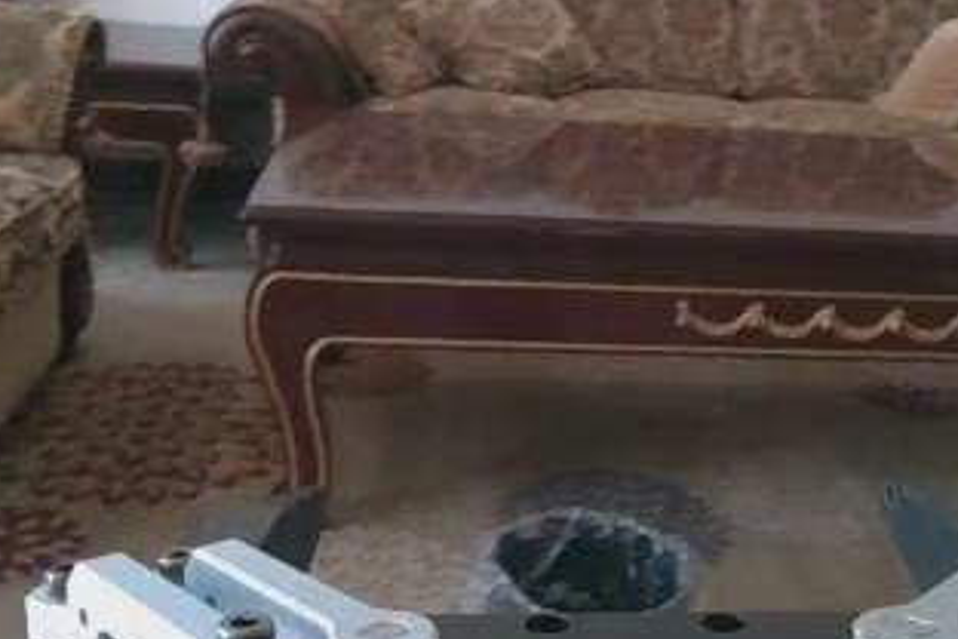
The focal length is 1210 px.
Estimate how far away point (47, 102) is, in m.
2.117
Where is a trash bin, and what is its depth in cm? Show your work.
Location: (594, 554)
Edges: (489, 560), (689, 560)
Span in pixels = 689 - 489 = 200 px
Actual span ~ 21.5 cm
Distance from the camera = focal length * actual span / span in pixels = 1210 * 21.5 / 200 = 130.1 cm
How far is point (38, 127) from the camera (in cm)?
209.6
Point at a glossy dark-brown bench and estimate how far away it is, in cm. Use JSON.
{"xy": [787, 231], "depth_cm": 170.9}
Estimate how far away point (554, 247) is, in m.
1.690
